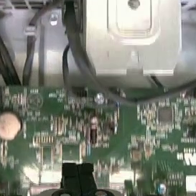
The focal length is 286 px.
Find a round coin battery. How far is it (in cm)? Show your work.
Pixel: (6, 124)
Edges: (7, 112), (7, 140)
Apparent size = 140 − 112 = 28 px
Real size ≈ 2.1 cm
Depth = focal length × real size / apparent size = 286 × 2.1 / 28 = 21.4 cm
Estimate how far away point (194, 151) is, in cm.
22.1
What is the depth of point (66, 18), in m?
0.162
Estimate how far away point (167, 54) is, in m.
0.143
